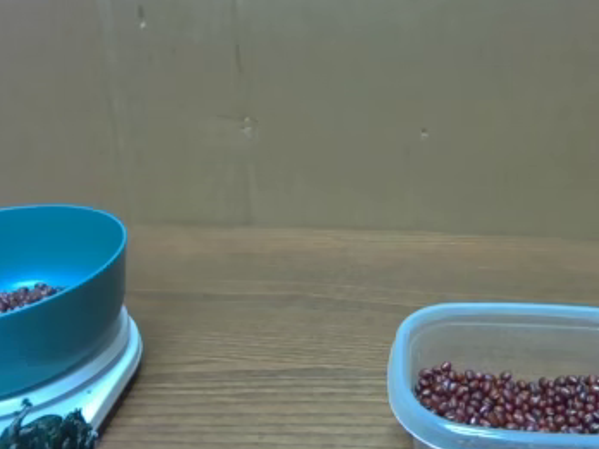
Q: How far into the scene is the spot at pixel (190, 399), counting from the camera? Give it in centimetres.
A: 38.8 cm
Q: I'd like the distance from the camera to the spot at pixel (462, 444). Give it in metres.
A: 0.244 m
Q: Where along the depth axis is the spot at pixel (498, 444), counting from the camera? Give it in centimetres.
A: 23.9 cm
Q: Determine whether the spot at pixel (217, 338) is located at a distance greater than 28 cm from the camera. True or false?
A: true
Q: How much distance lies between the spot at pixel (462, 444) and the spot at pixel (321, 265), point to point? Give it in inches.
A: 13.0 in
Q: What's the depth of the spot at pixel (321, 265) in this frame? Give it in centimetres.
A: 56.4 cm
